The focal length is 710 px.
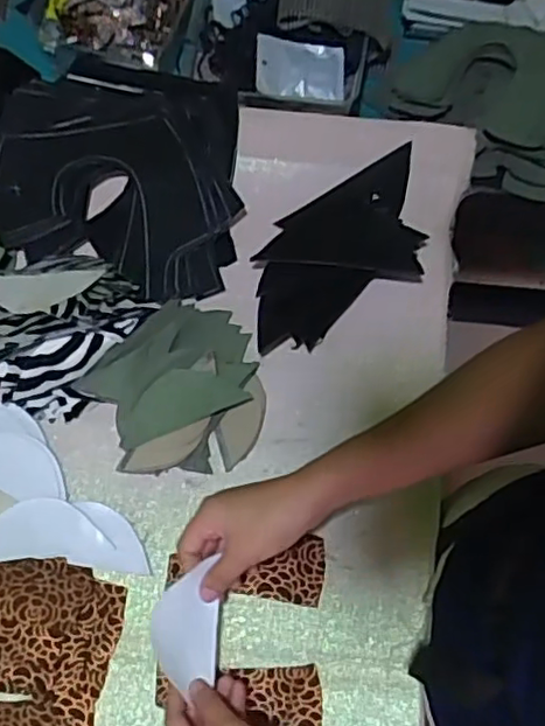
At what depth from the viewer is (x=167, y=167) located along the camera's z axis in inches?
25.69

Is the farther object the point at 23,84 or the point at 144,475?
the point at 23,84

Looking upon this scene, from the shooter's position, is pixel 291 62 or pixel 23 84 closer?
pixel 23 84

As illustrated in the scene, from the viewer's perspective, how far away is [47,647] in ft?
1.647

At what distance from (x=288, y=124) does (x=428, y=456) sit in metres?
0.381

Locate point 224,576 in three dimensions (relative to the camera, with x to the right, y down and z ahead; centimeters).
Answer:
(-3.4, 15.0, 48.0)

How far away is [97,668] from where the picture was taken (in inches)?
19.93

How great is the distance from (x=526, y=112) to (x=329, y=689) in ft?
2.185

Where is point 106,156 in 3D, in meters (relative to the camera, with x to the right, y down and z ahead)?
(-0.149, -0.179, 0.655)

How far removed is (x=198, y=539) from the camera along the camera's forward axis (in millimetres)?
495

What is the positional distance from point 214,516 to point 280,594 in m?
0.103

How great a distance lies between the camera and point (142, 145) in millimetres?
660

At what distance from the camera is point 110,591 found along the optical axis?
20.92 inches

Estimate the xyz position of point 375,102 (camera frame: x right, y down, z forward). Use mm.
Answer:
(119, -300, 884)

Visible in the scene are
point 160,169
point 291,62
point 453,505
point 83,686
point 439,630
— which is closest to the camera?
point 439,630

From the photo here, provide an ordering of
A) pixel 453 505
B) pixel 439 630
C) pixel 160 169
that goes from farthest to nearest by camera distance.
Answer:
pixel 160 169, pixel 453 505, pixel 439 630

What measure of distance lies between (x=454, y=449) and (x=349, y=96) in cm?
50.5

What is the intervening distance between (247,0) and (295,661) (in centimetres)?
74.3

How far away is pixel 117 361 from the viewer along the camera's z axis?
58.0 centimetres

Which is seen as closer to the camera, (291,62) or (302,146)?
(302,146)

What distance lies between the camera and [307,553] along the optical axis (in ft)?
1.792

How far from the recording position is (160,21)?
0.856 meters

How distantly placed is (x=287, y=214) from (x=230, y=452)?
23.4cm
